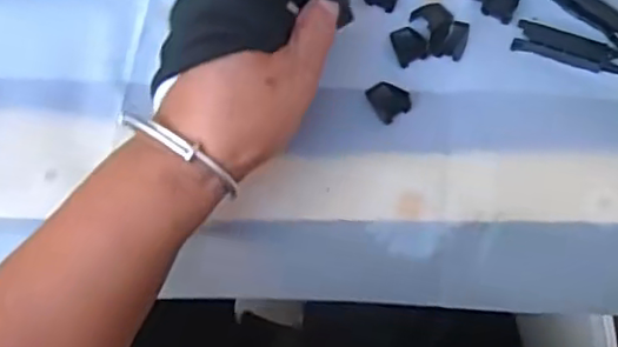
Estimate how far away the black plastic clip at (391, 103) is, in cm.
40.2
